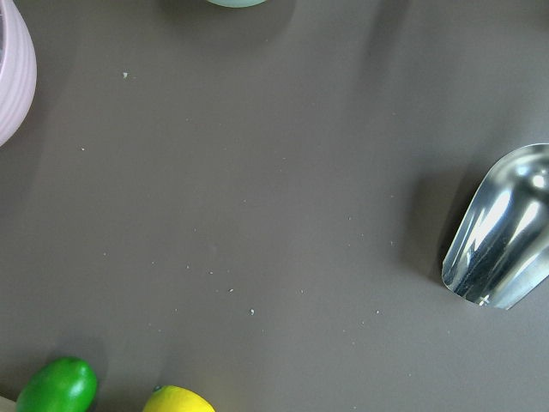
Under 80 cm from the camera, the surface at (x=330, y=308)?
Yes.
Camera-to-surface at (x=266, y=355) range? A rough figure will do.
36 cm.
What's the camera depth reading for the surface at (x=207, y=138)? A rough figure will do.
38 cm.
